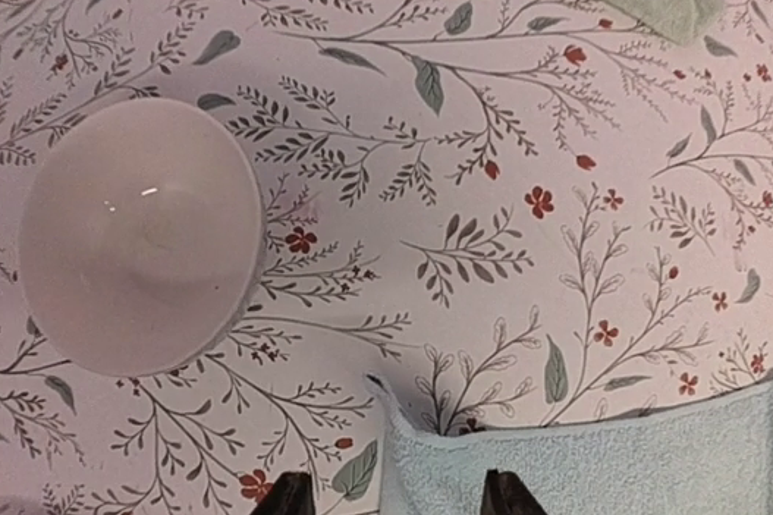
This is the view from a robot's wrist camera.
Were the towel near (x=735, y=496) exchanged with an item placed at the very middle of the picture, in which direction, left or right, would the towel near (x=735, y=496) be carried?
Left.
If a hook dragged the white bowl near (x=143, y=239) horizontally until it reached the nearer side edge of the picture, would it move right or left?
Left.
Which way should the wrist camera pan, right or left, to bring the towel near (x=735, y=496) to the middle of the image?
Right.
